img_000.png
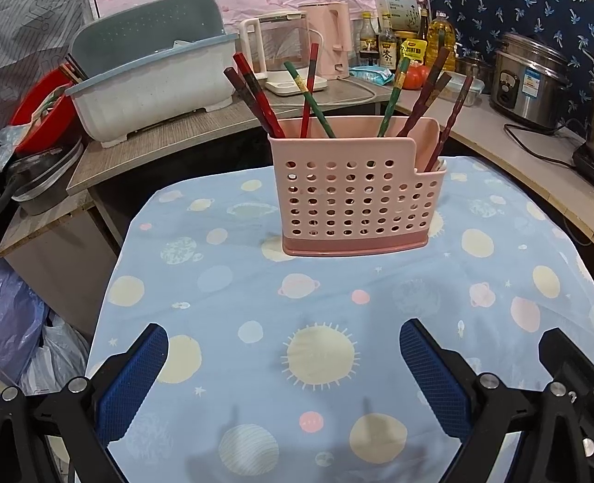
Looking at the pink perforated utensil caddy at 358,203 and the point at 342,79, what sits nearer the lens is the pink perforated utensil caddy at 358,203.
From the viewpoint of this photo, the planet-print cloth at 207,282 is 31 centimeters away.
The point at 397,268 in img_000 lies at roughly 31 centimeters from the camera.
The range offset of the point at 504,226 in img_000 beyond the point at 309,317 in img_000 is 7 centimeters.
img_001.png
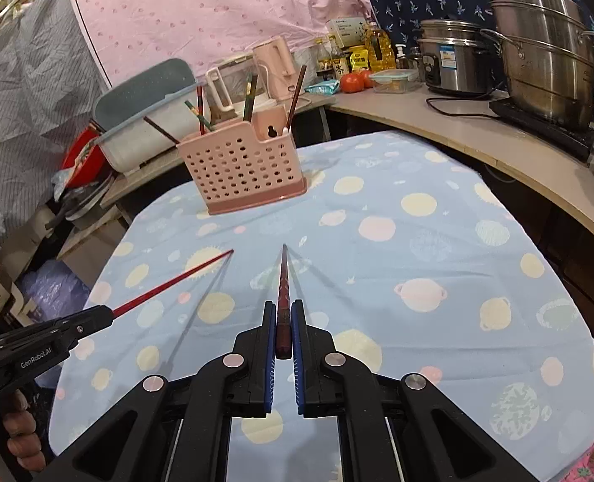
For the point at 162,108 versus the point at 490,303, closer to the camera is the point at 490,303.
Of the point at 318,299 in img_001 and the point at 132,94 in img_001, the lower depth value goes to the point at 318,299 in img_001.
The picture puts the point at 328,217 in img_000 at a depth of 30 centimeters.
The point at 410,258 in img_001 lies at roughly 26 centimeters from the camera.
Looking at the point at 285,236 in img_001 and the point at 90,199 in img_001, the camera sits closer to the point at 285,236 in img_001.
